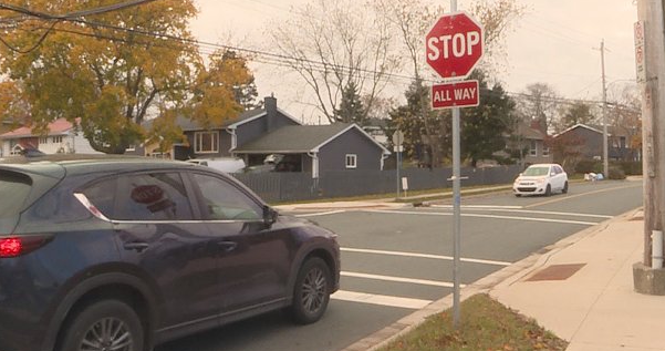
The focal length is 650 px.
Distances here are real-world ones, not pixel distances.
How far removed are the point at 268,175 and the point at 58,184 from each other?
25800 millimetres

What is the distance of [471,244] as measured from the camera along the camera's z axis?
1369cm

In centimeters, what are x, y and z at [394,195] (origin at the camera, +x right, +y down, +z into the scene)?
(338, 109, 3531)

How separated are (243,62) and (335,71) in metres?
15.3

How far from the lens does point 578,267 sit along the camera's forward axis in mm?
10028

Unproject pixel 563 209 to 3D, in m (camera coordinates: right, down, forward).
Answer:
(8.07, 1.20, 22.40)

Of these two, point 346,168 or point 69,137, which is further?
point 69,137

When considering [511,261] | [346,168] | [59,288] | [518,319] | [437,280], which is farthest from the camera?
[346,168]

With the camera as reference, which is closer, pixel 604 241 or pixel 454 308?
pixel 454 308

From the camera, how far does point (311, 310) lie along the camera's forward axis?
692 cm

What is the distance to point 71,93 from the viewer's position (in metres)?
33.1

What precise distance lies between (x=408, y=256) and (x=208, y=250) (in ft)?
22.9

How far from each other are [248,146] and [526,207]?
24422 mm

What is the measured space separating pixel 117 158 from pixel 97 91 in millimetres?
30985

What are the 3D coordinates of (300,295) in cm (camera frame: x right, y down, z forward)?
(-33, 122, 669)

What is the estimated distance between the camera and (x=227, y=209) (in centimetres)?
594

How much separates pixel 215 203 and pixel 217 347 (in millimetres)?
1371

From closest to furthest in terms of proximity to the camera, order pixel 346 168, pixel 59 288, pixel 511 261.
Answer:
pixel 59 288 < pixel 511 261 < pixel 346 168

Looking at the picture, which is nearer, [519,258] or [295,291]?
[295,291]

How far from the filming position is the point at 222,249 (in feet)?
18.4

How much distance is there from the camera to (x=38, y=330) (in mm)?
4263

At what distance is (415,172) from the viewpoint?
40.5 meters

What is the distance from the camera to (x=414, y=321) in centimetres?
707
